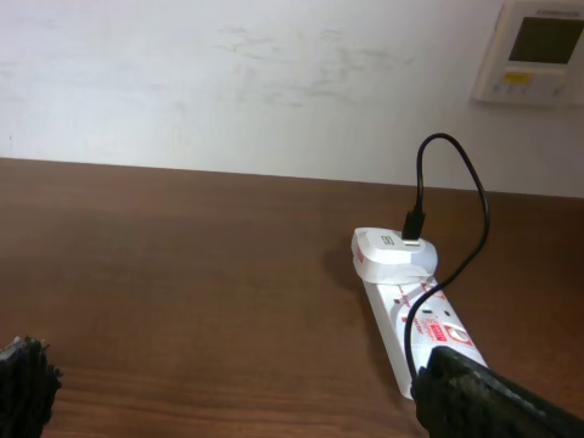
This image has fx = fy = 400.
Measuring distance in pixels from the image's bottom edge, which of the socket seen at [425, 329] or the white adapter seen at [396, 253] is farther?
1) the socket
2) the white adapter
2
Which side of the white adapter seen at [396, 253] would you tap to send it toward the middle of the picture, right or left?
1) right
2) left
1
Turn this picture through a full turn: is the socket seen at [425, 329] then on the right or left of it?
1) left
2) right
2
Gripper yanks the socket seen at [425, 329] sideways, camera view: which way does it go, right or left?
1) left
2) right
1
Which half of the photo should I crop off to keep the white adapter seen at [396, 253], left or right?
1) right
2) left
2
